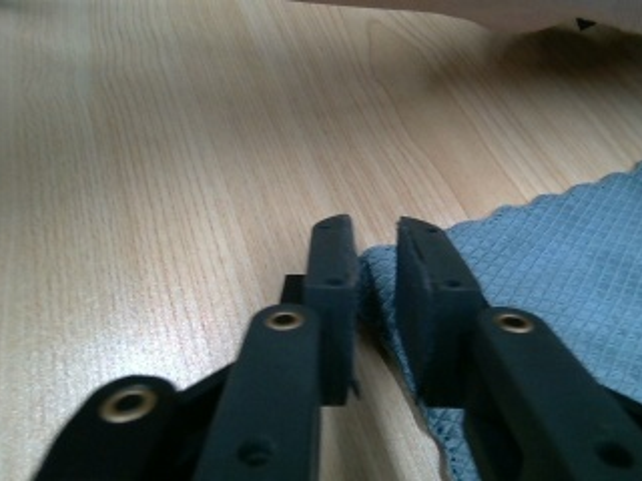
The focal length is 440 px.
depth from camera for the cloth at (618,263)
Use cm. Roughly is fine. 10 centimeters
Between pixel (400,135) and pixel (219,283), what's closest to the camera? Pixel (219,283)
whether pixel (396,119) is farther from the viewer than pixel (602,299)
True or false? True
distance camera pixel (494,247)
Use cm. Roughly is fine. 11 centimeters
How do pixel (428,163) and pixel (638,313) compare, which is closer to the camera? Pixel (638,313)
Tell me the distance between the cloth at (618,263) and pixel (494,247). Use cm. Roughly is fine. 3 centimeters
If I drew a straight line from pixel (602,299) to pixel (428,163), how long would it be, in cm? Roughly is fine. 6 centimeters
Pixel (638,313) is how far from pixel (396,119), in cm? Roughly is fine. 9 centimeters
